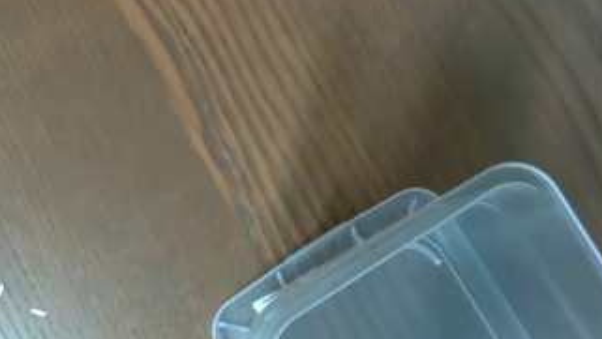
real distance point 346,30 to point 55,118: 16.5 cm
point 383,300 observed depth: 32.0 cm
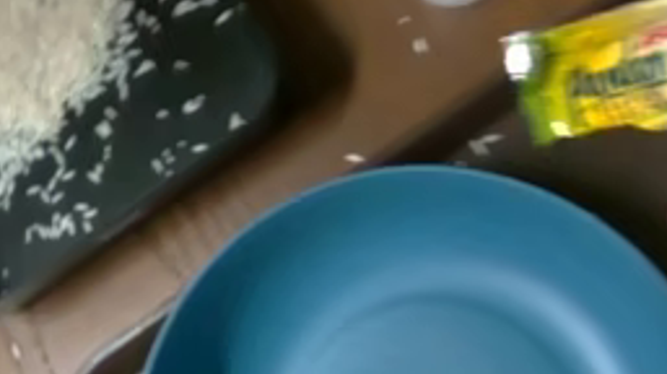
real distance point 416,237 to point 543,289: 4.9 cm
point 543,289 observed depth: 30.0 cm
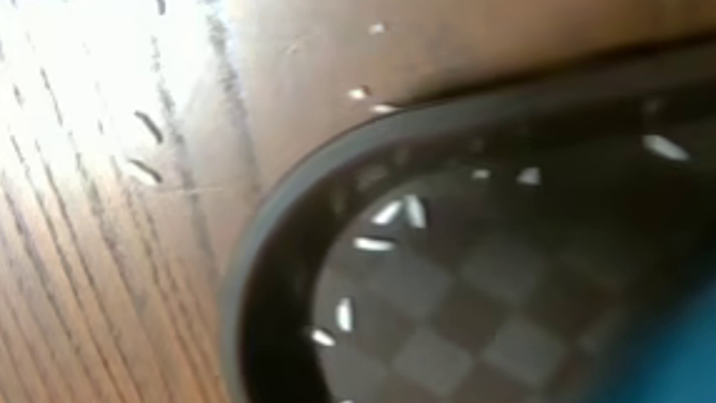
real distance point 148,146 to point 186,176: 0.9 cm
point 148,146 observed depth: 15.0 cm
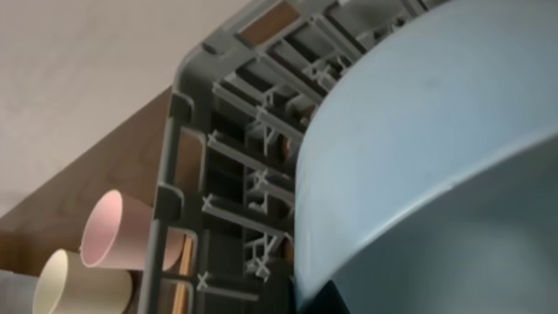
real distance point 203,95 to point 229,217: 14.6 cm
point 203,95 observed depth: 39.0 cm
